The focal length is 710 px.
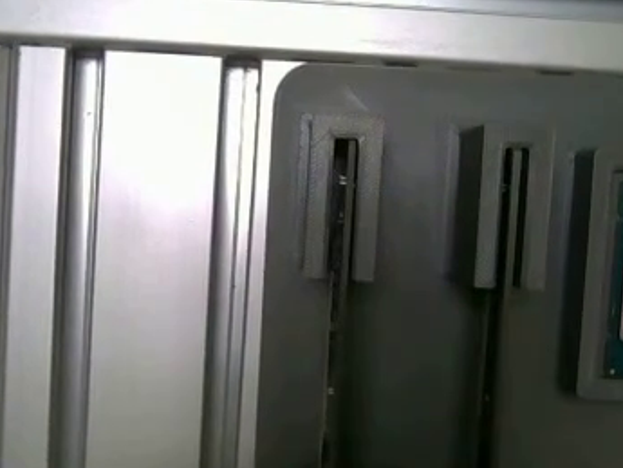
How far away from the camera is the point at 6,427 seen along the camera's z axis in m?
0.184

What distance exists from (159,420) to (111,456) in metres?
0.016

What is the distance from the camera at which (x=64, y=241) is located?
184 millimetres

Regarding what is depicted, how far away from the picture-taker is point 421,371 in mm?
173

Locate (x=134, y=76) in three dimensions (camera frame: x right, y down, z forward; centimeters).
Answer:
(-4.5, -4.0, 18.0)

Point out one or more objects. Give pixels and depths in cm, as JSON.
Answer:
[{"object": "ram", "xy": [334, 336], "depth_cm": 16.1}]

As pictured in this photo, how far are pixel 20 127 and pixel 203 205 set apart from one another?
51 millimetres

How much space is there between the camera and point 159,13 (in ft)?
0.583

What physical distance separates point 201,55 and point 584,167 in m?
0.097

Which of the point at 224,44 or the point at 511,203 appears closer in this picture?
the point at 511,203

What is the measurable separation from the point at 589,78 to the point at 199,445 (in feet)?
0.440

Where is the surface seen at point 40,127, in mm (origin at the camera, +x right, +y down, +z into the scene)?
(-70, -28, 181)

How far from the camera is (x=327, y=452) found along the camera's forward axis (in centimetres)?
16.7

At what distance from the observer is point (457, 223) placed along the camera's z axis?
0.169 meters

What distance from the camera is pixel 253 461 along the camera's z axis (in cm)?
18.3

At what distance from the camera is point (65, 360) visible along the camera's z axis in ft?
0.611

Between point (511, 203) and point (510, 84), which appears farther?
point (510, 84)
